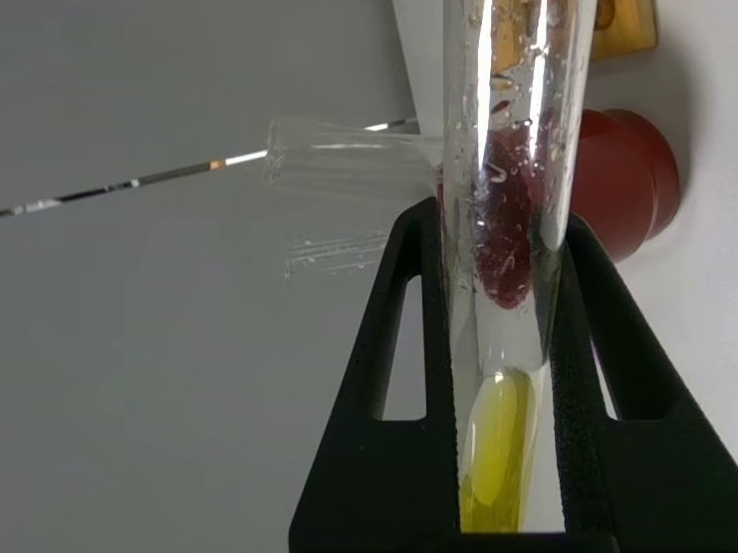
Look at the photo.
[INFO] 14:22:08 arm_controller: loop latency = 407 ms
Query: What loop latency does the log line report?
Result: The log line reports a loop latency of 407 ms.
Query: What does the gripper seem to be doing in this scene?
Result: Handling a clear tube
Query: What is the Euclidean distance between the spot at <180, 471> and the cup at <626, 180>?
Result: 0.326 m.
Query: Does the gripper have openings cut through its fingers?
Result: Yes, it does.
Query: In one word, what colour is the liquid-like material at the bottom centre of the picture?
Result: Yellow
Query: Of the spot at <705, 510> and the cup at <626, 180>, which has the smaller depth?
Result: The spot at <705, 510>.
